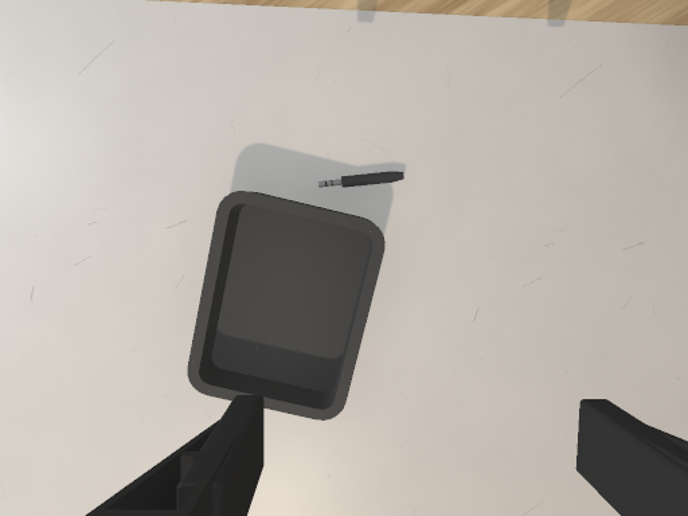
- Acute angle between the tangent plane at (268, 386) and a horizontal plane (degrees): 89 deg
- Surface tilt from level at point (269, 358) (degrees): 0 deg
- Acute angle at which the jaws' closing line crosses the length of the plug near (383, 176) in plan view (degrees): 7 deg
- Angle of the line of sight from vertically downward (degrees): 8 deg
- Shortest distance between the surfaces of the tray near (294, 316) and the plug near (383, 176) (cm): 1.1 cm
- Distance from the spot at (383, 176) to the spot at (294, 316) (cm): 10.2 cm
